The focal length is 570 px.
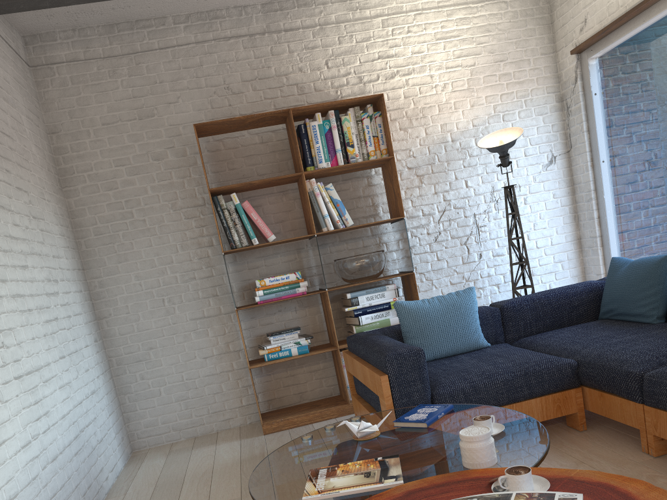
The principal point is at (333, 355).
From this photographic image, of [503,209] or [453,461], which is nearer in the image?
[453,461]

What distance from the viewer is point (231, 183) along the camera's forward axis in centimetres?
424

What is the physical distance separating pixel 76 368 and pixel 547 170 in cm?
386

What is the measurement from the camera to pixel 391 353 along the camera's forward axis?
2760mm

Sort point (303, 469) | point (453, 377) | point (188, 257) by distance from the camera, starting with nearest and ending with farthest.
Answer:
1. point (303, 469)
2. point (453, 377)
3. point (188, 257)

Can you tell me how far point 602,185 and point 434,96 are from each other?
1465 millimetres

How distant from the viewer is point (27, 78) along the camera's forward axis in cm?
380

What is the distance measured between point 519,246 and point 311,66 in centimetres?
207

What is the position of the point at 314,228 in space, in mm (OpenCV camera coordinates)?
(-134, -892, 3969)

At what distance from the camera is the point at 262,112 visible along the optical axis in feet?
13.8

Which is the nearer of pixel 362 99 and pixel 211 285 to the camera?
pixel 362 99

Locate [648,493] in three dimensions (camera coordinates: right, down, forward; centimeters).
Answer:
(74, 32, 134)

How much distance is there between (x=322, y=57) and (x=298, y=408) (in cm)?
263

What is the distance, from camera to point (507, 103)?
450cm

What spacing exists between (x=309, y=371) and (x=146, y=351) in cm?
125

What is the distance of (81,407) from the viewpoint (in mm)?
3378

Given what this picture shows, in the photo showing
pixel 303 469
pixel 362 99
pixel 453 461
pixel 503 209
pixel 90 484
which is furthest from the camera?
pixel 503 209

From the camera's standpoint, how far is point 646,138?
12.9ft

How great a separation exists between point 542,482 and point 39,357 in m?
2.51

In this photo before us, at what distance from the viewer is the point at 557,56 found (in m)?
4.52

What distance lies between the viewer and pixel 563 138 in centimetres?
462

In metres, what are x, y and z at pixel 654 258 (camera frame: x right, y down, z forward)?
(1.85, -0.56, 3.27)

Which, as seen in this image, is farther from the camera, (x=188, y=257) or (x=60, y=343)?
(x=188, y=257)
